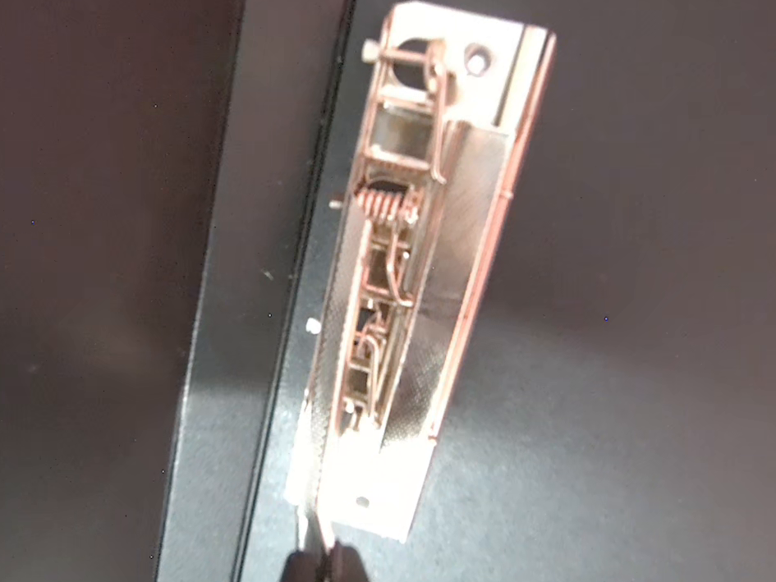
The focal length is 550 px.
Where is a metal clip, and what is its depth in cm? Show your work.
Location: (447, 120)
Endpoints: (329, 521), (468, 13)
Apparent size = √((468 - 329)² + (521 - 13)²) = 527 px
Physical size ≈ 9.7 cm
Distance from the camera = focal length · physical size / apparent size = 550 · 9.7 / 527 = 10.1 cm
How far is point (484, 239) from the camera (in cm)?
10.1
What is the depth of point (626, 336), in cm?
10.5
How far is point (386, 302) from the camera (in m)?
0.106
